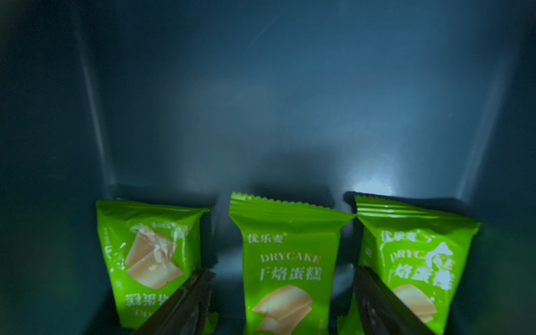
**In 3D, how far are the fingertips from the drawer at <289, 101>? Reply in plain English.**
The drawer at <289, 101> sits 0.080 m from the gripper's fingertips.

